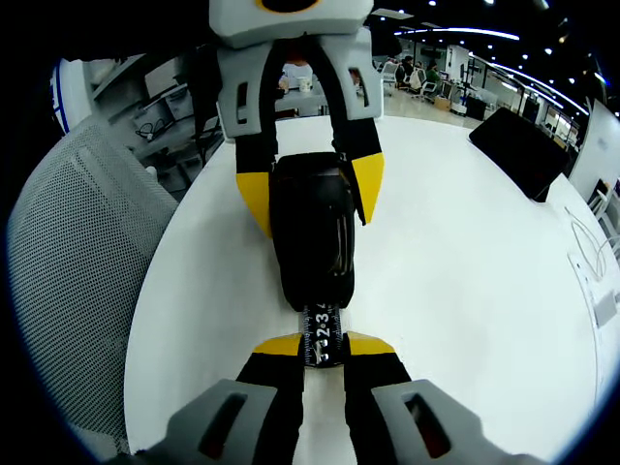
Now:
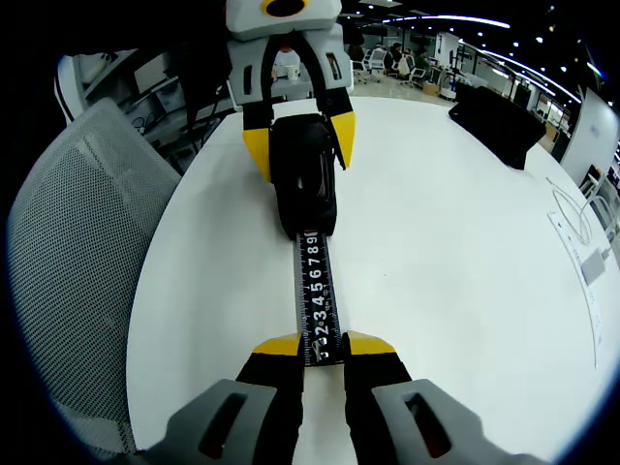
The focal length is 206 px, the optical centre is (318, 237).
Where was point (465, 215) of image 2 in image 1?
[491, 267]
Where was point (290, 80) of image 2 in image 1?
[302, 93]
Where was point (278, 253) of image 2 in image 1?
[283, 318]
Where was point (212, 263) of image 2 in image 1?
[209, 319]
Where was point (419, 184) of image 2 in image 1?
[445, 230]
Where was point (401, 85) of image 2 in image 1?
[412, 99]
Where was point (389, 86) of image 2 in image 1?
[400, 100]
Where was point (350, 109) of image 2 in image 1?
[378, 150]
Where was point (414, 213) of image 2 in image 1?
[438, 269]
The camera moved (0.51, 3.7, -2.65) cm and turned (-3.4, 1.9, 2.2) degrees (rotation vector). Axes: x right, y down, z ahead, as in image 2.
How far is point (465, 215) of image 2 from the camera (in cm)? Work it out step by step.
In image 1: (491, 267)
Lens distortion: too large to triangulate
Depth by eye ~ 17.7 cm
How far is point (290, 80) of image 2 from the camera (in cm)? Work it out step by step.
In image 1: (302, 93)
Lens distortion: too large to triangulate
Depth by eye ~ 82.5 cm
